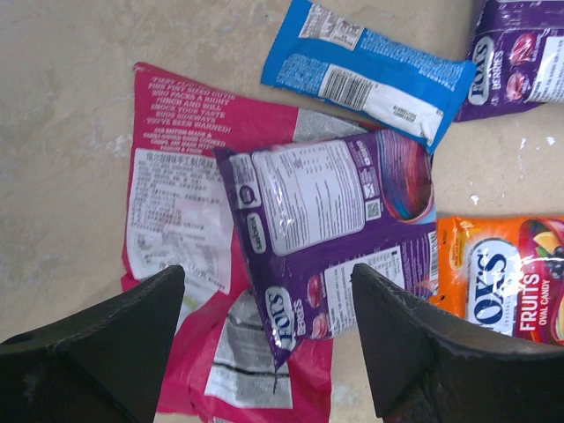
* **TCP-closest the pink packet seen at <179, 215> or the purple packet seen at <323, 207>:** The purple packet
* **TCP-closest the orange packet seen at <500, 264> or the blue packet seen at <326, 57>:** The blue packet
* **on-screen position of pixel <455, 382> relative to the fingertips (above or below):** Below
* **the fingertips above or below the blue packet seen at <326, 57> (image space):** Below
